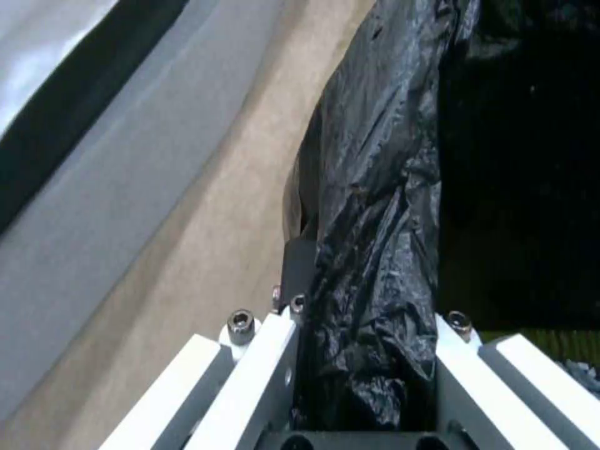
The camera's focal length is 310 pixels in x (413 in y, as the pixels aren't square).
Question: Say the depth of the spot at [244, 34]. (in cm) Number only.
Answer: 54.1

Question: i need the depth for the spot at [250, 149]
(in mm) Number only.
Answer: 578

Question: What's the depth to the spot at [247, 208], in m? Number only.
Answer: 0.526

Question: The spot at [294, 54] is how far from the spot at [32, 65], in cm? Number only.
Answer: 54.6

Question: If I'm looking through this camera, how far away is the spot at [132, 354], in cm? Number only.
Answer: 42.7

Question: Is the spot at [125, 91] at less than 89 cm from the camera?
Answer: yes

